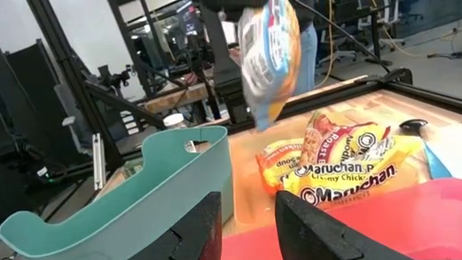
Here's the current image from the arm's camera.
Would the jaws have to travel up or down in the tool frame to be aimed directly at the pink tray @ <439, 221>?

down

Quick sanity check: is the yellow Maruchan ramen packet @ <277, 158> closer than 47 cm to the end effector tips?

yes

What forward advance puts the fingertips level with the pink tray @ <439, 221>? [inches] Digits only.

5.2

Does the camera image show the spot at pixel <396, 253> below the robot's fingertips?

yes

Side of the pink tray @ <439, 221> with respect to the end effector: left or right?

right

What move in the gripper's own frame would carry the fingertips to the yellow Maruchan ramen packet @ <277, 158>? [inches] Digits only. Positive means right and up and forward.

(2.5, -3.7, 12.3)

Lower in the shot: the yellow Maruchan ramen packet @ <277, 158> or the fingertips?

the fingertips

